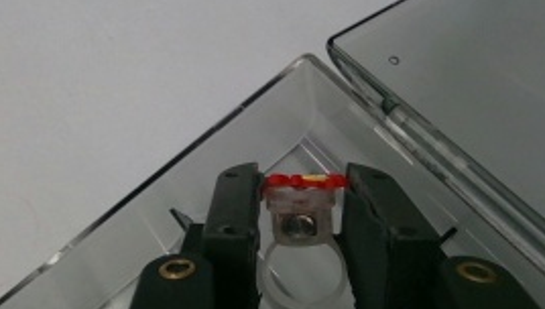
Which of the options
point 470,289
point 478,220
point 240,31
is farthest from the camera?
point 240,31

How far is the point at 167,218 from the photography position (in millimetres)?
165

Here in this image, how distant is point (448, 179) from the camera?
152 mm

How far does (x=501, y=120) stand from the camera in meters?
0.15

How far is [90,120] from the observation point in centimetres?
18.9

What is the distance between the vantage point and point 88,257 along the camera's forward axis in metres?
0.17

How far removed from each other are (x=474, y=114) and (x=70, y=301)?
161 millimetres

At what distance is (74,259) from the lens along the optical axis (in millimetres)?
165

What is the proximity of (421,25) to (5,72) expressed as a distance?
0.19 m

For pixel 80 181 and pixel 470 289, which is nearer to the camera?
pixel 470 289

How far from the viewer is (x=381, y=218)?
7.7 centimetres

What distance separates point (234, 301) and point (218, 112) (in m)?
0.12

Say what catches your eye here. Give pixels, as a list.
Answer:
- smoky organizer box (131, 236)
- clear ring (297, 228)

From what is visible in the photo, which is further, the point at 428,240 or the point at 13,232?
the point at 13,232

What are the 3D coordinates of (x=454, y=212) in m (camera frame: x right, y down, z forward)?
(0.060, 0.019, 0.148)

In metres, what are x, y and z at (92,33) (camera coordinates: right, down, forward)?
(-0.086, -0.058, 0.209)

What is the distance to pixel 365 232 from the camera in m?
0.08

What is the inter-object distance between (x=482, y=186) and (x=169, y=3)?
0.15m
